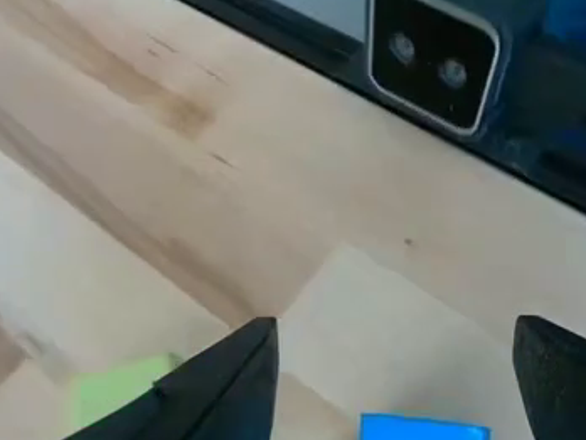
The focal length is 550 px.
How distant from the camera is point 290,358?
161 millimetres

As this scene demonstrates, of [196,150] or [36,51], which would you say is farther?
[36,51]

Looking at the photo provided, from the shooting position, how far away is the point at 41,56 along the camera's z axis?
0.797 ft

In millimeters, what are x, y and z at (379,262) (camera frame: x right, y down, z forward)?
(28, 13, 171)

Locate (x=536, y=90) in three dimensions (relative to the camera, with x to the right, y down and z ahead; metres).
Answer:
(0.072, -0.039, 0.157)

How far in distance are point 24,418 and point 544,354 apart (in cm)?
15.0

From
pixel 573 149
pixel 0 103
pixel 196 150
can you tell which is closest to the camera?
pixel 573 149

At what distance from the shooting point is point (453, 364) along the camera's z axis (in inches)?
5.95

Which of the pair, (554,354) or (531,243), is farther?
(531,243)

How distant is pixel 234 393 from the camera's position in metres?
0.076

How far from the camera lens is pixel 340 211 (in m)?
0.182

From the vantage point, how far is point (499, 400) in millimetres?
144

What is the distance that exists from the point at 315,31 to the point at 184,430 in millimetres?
187

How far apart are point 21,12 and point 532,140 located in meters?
0.225

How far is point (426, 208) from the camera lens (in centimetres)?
17.7

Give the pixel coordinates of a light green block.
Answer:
(123, 388)

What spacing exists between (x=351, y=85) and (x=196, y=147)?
0.202 feet

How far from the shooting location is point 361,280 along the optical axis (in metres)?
0.169
